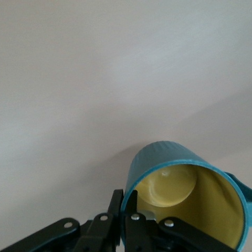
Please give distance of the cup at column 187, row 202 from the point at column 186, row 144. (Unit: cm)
Straight line: 11.1 centimetres.
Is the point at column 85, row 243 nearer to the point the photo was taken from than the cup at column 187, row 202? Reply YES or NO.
YES
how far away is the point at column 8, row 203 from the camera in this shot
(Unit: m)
Somewhere near 0.328 metres.
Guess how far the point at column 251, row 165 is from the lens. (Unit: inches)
It's 11.5 inches away.
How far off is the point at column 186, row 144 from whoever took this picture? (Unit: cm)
29.4 centimetres or so.
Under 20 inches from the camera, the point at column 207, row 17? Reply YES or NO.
YES
